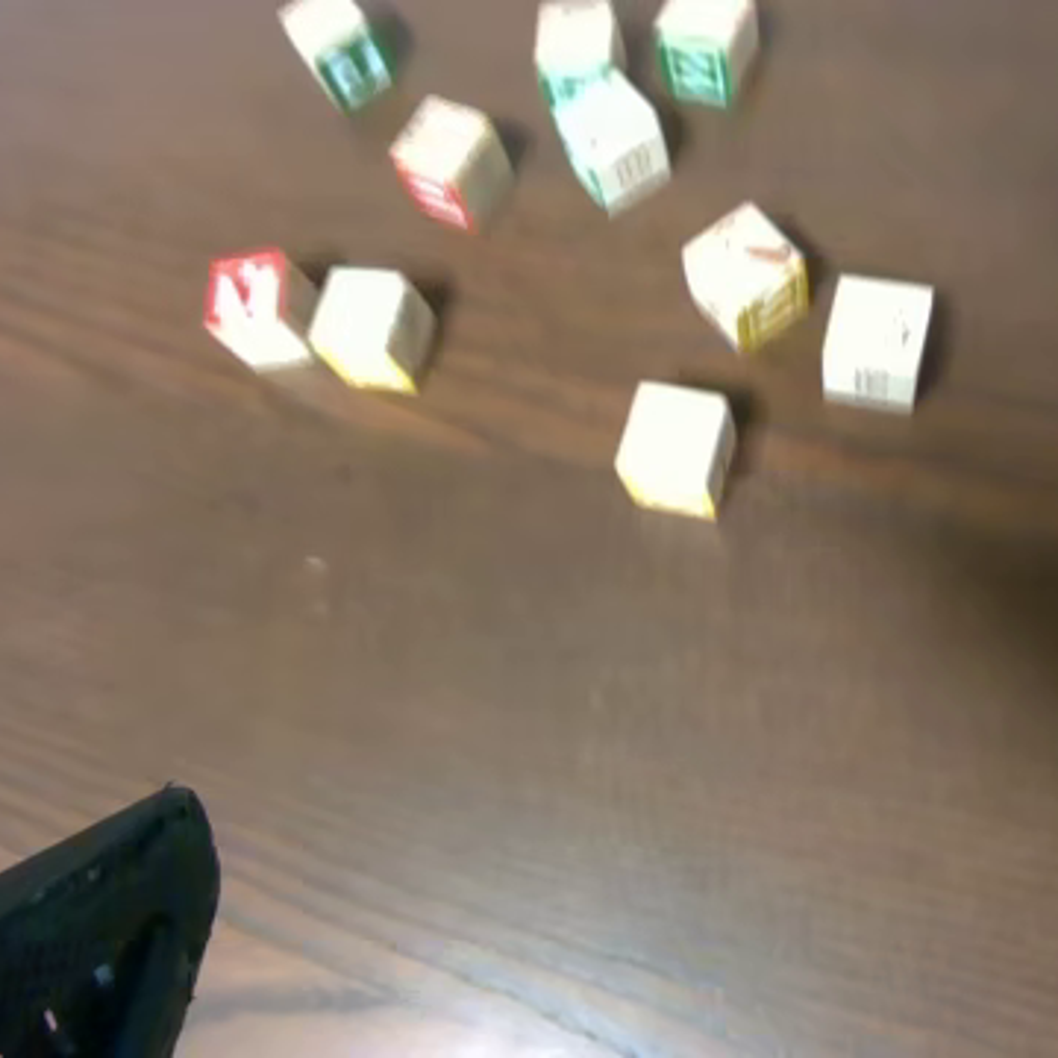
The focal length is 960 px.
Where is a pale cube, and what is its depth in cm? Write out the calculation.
Position in the image: (609, 133)
Edge pixels: (582, 91), (648, 191)
Size in pixels = √((648 - 582)² + (191 - 91)²) = 120 px
True size ≈ 4.3 cm
Depth = focal length · true size / size in pixels = 960 · 4.3 / 120 = 34.4 cm
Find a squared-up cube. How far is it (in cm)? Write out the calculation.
Position in the image: (448, 148)
Edge pixels: (404, 129), (504, 196)
Size in pixels = √((504 - 404)² + (196 - 129)²) = 120 px
True size ≈ 4.4 cm
Depth = focal length · true size / size in pixels = 960 · 4.4 / 120 = 35.2 cm
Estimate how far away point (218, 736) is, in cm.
32.8
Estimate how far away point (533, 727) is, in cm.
30.9
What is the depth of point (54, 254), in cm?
41.7
